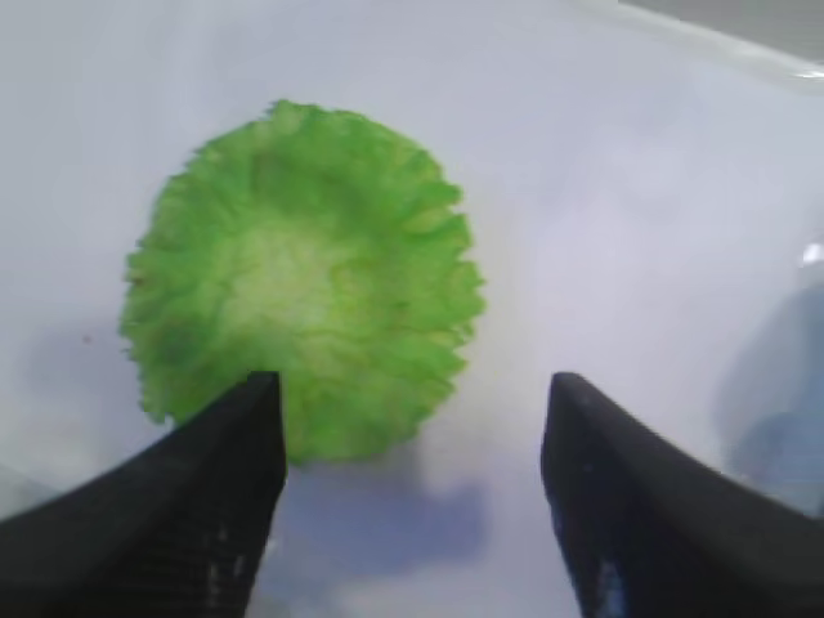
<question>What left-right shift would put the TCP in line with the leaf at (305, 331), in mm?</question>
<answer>left: 34</answer>
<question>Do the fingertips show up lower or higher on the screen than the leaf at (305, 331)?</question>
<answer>lower</answer>
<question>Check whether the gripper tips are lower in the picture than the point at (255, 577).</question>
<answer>no</answer>
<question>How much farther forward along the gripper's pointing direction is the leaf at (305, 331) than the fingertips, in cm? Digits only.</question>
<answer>7.7</answer>
